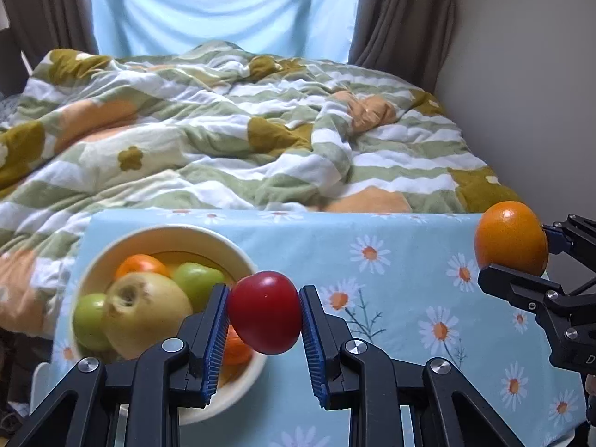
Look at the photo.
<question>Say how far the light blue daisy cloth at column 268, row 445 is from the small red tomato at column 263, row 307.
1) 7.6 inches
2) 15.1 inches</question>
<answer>1</answer>
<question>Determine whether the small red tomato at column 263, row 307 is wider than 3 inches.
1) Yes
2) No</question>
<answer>2</answer>
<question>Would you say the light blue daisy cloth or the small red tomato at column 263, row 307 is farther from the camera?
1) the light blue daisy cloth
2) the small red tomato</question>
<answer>1</answer>
